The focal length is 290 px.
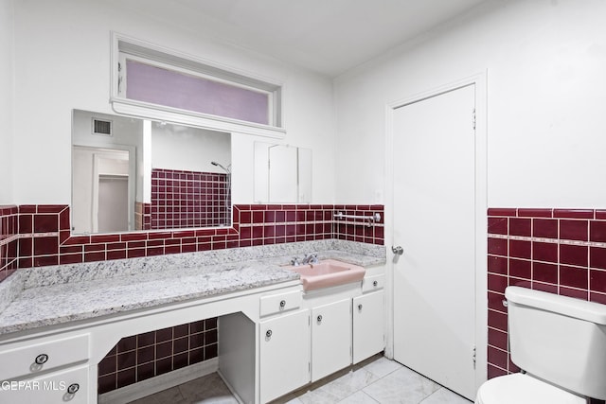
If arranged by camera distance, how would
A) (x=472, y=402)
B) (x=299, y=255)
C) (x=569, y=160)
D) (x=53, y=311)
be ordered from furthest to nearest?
(x=299, y=255) → (x=472, y=402) → (x=569, y=160) → (x=53, y=311)

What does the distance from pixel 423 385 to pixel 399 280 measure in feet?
2.33

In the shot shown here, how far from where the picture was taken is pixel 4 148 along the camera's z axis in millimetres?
1354

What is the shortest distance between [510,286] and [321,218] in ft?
5.04

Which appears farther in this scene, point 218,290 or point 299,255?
point 299,255

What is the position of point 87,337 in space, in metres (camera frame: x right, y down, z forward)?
(-0.92, 0.58, 1.21)

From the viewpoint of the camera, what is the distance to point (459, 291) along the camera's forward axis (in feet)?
6.15

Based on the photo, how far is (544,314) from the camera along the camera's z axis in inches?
54.6

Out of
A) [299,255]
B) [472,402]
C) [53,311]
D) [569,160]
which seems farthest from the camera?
[299,255]

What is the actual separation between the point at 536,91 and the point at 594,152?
429mm

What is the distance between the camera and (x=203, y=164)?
6.82 ft

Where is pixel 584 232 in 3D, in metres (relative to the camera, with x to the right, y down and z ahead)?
(1.37, 0.15, 1.39)

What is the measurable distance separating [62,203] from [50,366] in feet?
2.83

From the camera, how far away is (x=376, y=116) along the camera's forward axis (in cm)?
243

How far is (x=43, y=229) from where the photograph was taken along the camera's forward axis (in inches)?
60.9

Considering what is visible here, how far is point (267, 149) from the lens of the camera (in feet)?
7.77

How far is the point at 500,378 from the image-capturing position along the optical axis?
1.37 meters

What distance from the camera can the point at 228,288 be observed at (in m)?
1.54

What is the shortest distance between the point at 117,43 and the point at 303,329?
2.14 metres

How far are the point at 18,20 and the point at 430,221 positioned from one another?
270 cm

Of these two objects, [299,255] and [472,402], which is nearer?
[472,402]

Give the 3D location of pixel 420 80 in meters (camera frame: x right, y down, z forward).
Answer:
(0.87, -0.89, 2.10)

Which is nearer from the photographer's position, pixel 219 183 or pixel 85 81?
pixel 85 81
